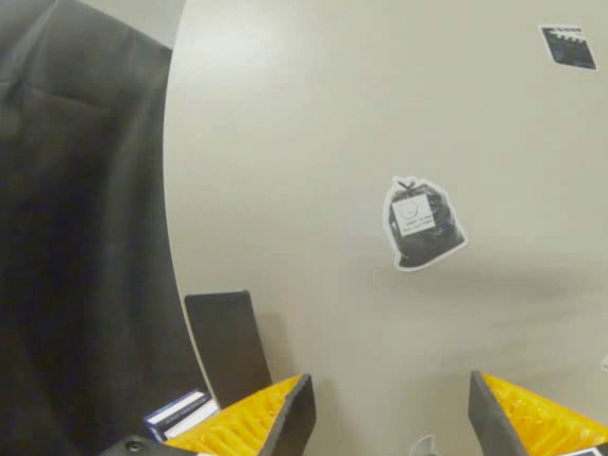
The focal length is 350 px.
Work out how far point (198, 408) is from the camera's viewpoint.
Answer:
54.7 cm.
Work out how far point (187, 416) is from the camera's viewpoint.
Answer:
51.9 cm.
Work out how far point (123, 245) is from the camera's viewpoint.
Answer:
76.9 cm.
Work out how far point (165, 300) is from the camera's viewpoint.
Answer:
82.9 cm.
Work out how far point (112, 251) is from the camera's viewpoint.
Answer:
74.2 cm.
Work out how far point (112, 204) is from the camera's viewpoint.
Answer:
75.4 cm.
